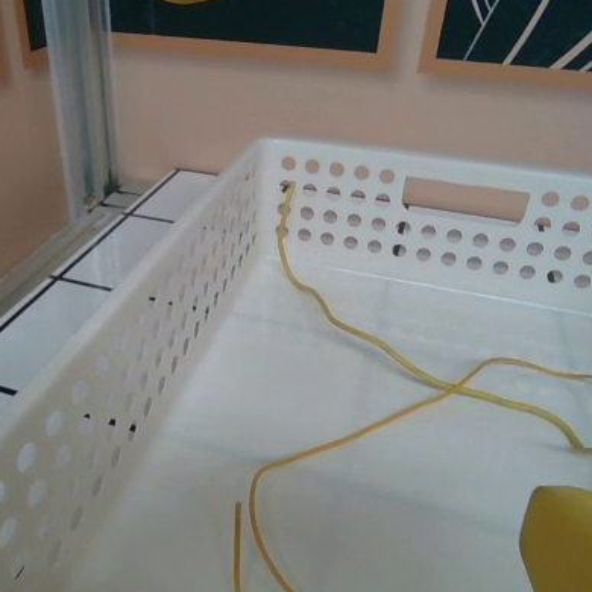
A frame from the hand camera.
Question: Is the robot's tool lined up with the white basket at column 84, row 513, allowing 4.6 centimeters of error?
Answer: nope

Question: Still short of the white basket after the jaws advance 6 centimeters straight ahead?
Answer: yep

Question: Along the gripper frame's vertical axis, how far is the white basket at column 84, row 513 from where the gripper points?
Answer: 9.3 centimeters down

